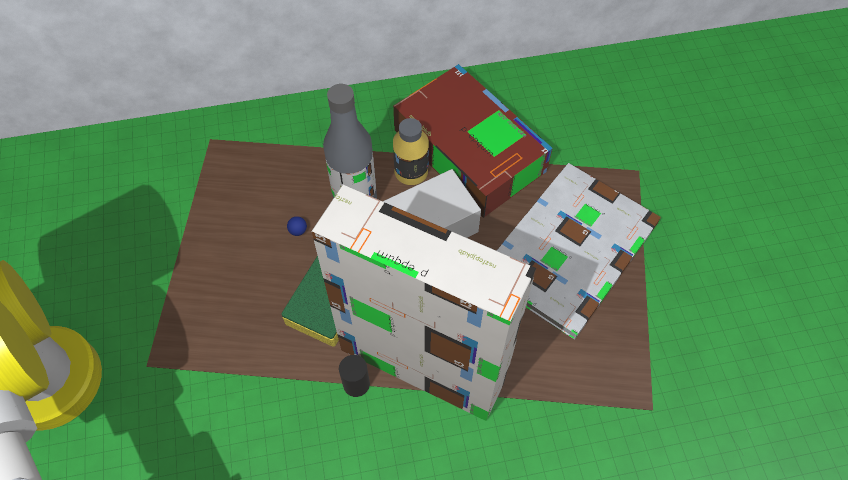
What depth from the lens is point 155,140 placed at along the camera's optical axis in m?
1.133

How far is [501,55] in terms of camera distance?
4.765 ft

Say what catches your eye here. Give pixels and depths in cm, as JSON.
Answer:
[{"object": "book", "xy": [577, 246], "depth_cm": 102.6}, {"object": "cylinder", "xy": [354, 375], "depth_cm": 89.6}]

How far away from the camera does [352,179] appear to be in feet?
3.200

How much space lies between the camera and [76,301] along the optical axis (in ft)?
3.297

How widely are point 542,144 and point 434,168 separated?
15.6cm

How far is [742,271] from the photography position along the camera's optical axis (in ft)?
3.370

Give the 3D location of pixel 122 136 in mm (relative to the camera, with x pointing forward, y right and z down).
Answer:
(1136, -443, -152)

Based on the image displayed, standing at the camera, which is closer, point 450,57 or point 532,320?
point 532,320

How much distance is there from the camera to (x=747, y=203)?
1080 mm

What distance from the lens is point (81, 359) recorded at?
0.929m

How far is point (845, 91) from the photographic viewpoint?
1179 mm

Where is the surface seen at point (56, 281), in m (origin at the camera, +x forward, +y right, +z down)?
(1.019, -0.484, 0.055)

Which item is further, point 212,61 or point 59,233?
point 212,61

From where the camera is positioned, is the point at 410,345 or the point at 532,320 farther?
the point at 532,320

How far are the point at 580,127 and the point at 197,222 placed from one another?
1.859 ft

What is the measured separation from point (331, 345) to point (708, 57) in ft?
2.432

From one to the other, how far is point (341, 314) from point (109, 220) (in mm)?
413
